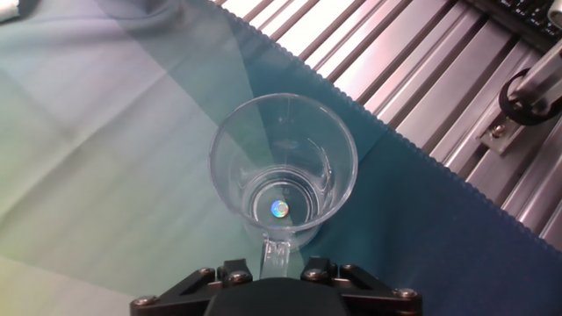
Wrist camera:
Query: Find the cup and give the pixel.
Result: (283,167)
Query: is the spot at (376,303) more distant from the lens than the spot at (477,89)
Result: No.
